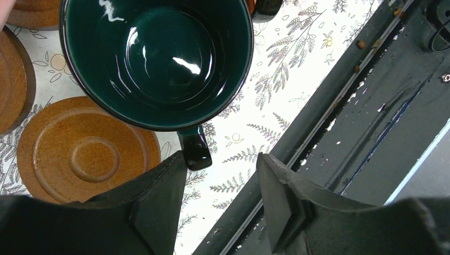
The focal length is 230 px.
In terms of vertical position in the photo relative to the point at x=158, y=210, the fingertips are further up.
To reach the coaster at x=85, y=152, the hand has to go left.
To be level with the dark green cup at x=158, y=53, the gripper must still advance 5cm.
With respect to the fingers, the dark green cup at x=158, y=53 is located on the left.
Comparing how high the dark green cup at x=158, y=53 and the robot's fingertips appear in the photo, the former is higher.
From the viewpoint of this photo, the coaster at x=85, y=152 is 19cm away.
